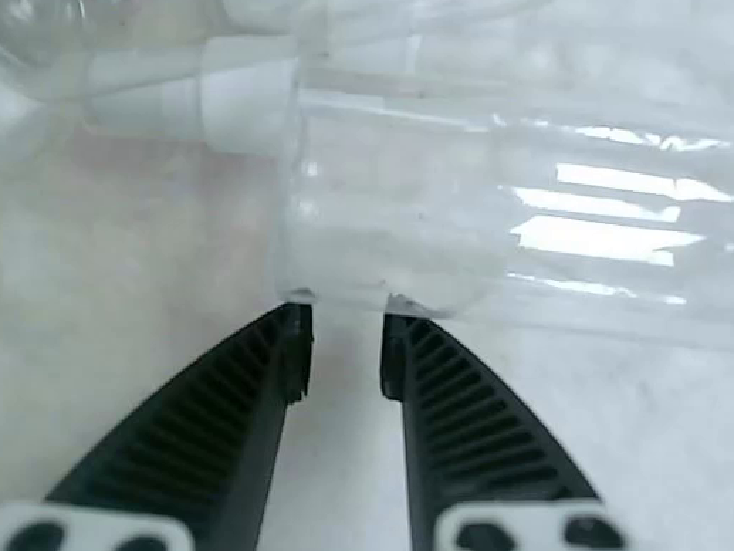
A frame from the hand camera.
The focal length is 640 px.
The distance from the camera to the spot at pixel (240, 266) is 16 centimeters.
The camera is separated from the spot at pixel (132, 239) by 16 centimeters.
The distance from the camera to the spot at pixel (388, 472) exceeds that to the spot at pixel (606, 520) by 9 centimeters.
